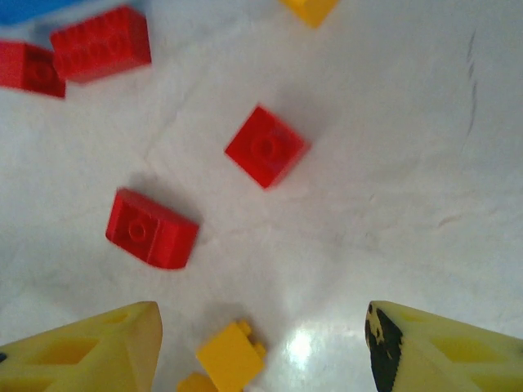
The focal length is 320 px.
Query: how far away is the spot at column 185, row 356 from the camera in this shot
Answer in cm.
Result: 22.2 centimeters.
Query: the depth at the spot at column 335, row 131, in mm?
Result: 172 millimeters.
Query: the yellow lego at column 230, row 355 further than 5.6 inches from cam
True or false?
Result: True.
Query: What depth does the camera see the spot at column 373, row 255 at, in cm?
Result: 17.1 centimeters.
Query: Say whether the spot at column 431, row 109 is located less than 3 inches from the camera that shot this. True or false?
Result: False.
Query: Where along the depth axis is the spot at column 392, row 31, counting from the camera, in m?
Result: 0.158 meters.
